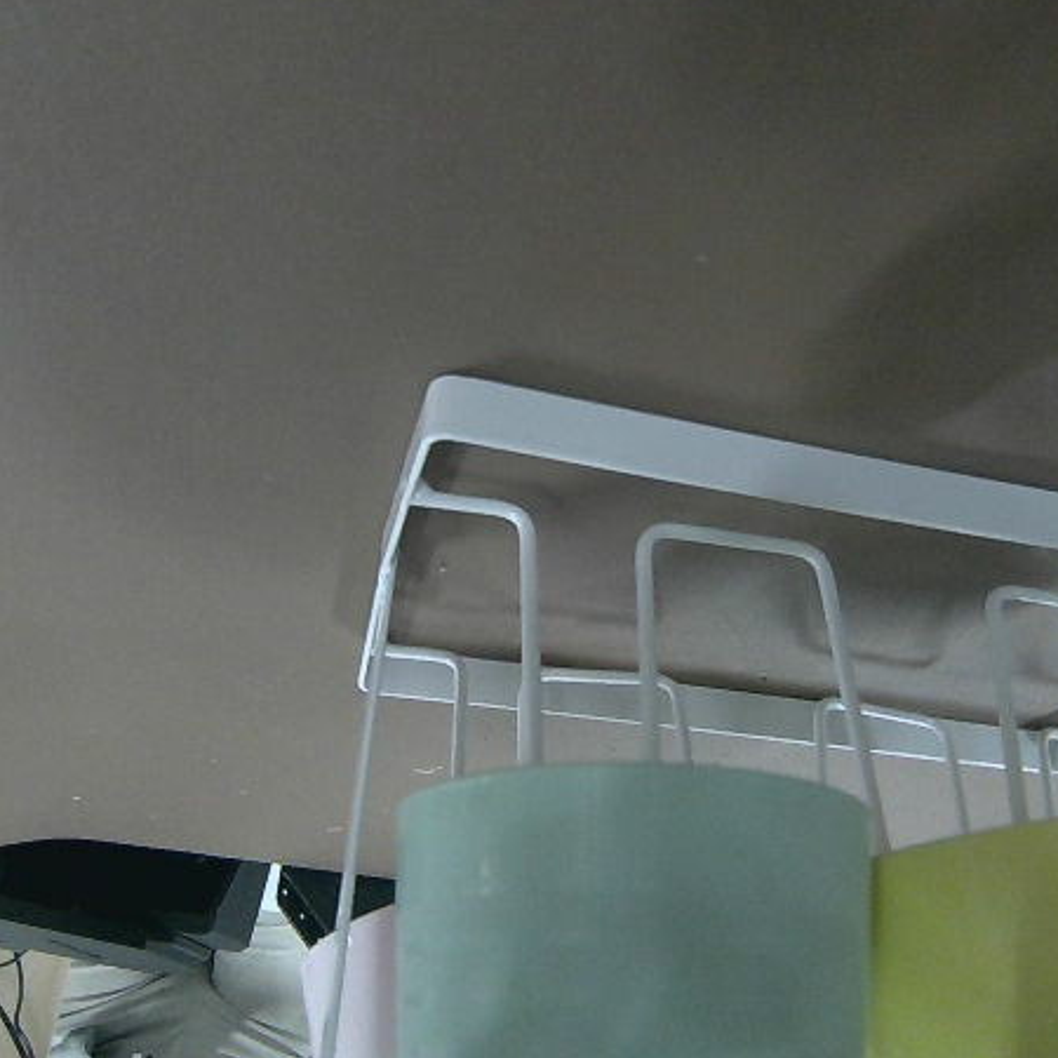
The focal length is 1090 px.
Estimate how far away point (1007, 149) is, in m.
0.16
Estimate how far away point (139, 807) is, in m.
0.47
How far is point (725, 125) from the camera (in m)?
0.16
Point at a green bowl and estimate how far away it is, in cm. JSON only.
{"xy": [621, 908], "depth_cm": 14.4}
